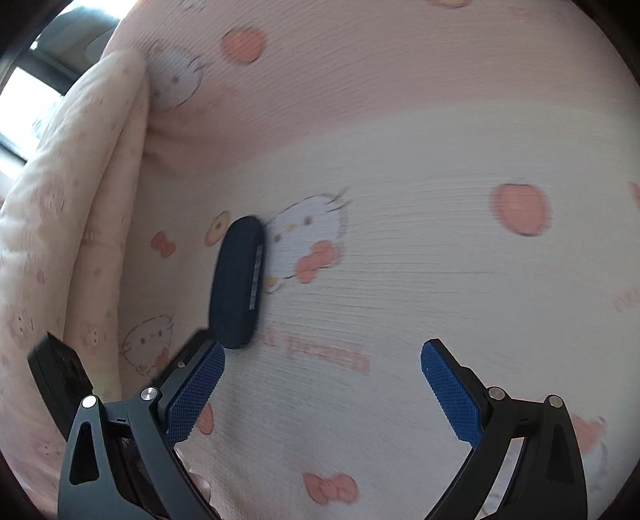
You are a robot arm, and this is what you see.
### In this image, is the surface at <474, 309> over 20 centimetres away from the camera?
no

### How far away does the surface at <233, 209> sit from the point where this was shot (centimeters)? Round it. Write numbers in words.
thirty-six centimetres

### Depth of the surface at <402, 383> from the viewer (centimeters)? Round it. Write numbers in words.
seventeen centimetres

